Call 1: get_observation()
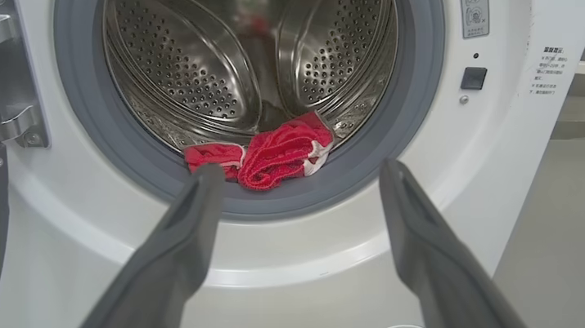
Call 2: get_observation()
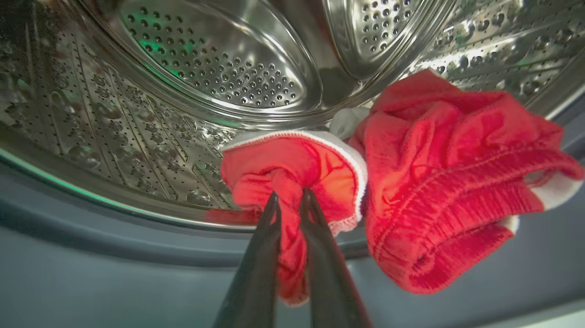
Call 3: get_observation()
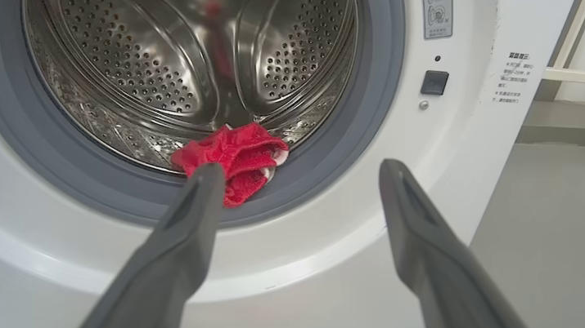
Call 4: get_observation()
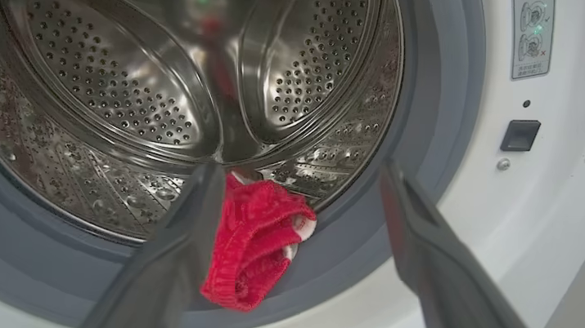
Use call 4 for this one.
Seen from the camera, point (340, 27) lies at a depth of 19 inches.
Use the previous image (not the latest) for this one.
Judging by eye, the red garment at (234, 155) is 14 inches from the camera.
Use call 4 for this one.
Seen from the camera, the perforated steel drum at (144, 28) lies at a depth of 18 inches.
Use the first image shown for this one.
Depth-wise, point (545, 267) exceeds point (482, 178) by 15 inches.
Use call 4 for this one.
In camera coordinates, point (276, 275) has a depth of 12 inches.
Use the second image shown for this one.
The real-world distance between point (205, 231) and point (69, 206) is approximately 3 inches.
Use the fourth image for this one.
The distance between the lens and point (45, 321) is 10 inches.
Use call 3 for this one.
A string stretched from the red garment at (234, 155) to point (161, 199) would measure 3 inches.
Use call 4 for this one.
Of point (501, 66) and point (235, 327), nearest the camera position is point (501, 66).
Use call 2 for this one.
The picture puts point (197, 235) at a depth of 6 inches.
